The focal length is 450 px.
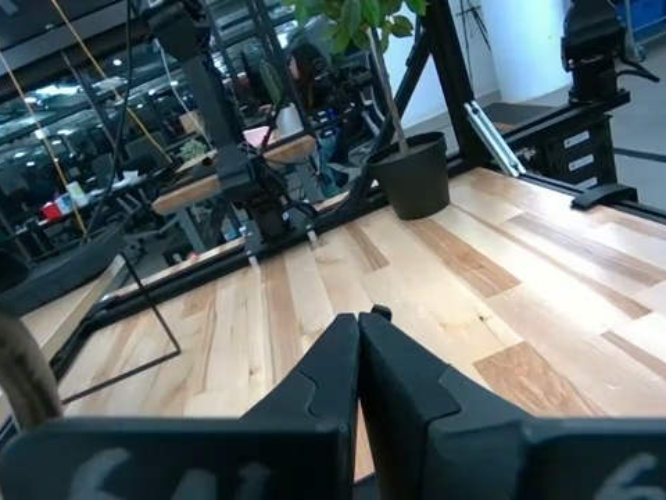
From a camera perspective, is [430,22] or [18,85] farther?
[18,85]

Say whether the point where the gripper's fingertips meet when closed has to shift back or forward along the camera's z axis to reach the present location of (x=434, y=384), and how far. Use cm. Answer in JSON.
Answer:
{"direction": "back", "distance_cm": 4.2}

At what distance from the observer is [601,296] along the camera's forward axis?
37.3 centimetres

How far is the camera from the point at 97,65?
391.3 cm

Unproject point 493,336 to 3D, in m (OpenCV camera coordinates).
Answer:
(0.134, 0.073, 0.378)

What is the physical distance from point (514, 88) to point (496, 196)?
4955 mm

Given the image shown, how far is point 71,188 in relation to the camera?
4.053 metres

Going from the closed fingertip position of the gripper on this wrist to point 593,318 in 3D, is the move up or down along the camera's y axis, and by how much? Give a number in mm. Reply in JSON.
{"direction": "down", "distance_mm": 33}

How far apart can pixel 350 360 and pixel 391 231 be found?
1.977 ft

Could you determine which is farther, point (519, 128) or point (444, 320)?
point (519, 128)

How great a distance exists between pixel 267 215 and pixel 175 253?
2.561 meters

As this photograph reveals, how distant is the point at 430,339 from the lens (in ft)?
1.335

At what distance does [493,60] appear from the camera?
4996mm

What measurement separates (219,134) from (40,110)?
412.9cm

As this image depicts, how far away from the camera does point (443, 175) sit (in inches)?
26.01

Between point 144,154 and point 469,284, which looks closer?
point 469,284

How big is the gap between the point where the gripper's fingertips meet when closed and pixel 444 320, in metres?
0.333

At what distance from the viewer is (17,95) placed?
3.818m

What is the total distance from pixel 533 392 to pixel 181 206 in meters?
2.090

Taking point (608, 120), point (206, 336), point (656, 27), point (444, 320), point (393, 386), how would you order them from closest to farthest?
point (393, 386), point (444, 320), point (206, 336), point (608, 120), point (656, 27)

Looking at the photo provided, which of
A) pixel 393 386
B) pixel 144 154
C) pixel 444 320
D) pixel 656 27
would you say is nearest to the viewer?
pixel 393 386

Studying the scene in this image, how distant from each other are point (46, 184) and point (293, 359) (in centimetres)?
441.5

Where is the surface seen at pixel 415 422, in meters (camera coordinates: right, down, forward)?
(0.011, 0.024, 0.062)

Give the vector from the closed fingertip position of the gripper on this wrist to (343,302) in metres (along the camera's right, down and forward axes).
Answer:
(0.005, 0.041, 0.419)

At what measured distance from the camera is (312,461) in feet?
0.112

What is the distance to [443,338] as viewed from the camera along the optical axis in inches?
15.84

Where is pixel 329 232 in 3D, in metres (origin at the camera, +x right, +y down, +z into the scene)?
(-0.006, -0.029, 0.765)
